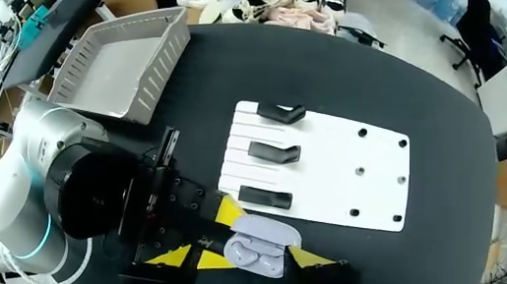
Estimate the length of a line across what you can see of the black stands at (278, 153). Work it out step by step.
Real span: about 6.9 cm
Opposite edges: (248, 150), (300, 156)
Span in pixels = sqrt((300 - 248)^2 + (156 - 150)^2) = 52 px
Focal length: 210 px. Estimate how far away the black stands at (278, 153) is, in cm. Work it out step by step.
Distance = focal length * real span / span in pixels = 210 * 6.9 / 52 = 27.9 cm
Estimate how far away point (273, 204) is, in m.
0.265
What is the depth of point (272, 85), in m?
0.322
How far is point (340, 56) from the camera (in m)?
0.314
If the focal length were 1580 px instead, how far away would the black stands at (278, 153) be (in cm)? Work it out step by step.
Distance = focal length * real span / span in pixels = 1580 * 6.9 / 52 = 209.7 cm
